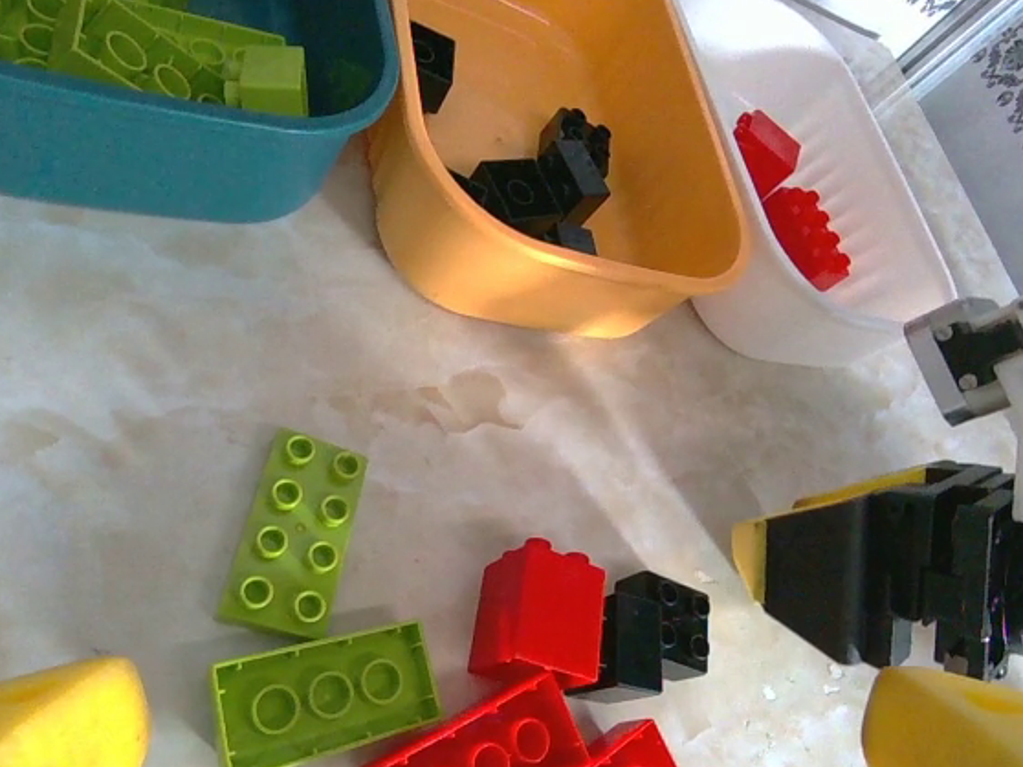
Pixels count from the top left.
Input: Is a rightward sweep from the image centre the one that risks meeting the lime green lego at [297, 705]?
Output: no
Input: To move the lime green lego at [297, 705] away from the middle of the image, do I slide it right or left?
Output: left
